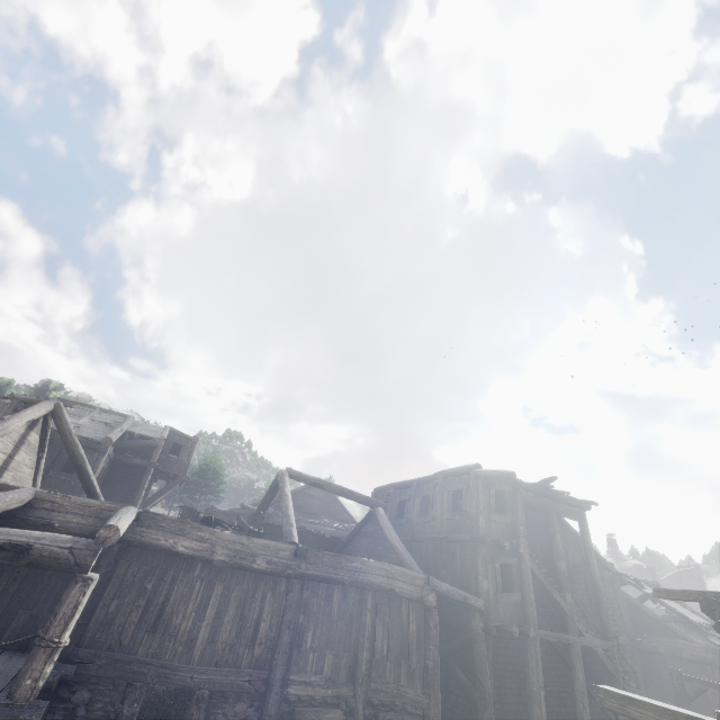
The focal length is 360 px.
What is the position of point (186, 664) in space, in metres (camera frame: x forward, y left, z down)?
(8.50, 4.10, 7.19)

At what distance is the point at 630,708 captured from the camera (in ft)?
12.5

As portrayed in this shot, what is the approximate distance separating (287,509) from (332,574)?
10.0ft

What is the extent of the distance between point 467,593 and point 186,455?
22166 millimetres

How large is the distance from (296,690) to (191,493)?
124 ft

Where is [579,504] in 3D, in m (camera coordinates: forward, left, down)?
(17.44, -10.65, 7.00)

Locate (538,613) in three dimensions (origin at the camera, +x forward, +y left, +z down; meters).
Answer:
(16.12, -7.99, 11.36)

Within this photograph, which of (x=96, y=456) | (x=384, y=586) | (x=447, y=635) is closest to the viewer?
(x=384, y=586)

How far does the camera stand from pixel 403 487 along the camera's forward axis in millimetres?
20188

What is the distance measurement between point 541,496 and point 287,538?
12.6m

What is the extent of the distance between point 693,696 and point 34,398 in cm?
3635

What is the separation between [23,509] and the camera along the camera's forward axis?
8.41 meters

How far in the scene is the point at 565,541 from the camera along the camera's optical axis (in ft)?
63.6

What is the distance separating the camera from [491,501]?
15328mm

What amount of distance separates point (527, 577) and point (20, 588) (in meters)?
15.9

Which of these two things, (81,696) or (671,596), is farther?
(81,696)

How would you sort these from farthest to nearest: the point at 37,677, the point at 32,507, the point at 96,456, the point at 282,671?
the point at 96,456
the point at 282,671
the point at 32,507
the point at 37,677

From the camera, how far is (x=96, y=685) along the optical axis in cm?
773

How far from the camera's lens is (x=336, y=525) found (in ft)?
93.5

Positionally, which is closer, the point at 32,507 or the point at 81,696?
the point at 81,696

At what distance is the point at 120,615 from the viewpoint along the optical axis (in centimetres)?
837

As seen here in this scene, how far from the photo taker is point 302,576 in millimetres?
10398

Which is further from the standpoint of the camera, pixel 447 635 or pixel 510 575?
pixel 447 635
